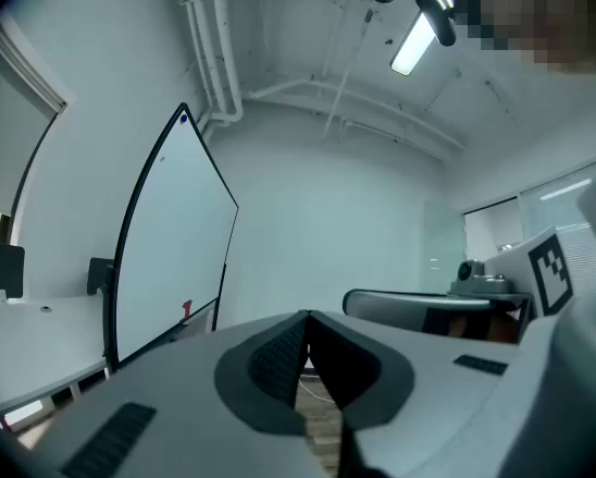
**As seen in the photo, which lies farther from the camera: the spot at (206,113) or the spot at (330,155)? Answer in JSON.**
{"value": "spot at (330,155)"}

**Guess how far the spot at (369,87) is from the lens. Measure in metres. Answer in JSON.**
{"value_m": 1.6}

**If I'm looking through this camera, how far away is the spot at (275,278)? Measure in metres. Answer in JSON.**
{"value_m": 1.8}

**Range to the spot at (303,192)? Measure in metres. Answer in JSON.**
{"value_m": 1.9}

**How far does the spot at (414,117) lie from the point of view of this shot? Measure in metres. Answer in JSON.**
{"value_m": 1.6}

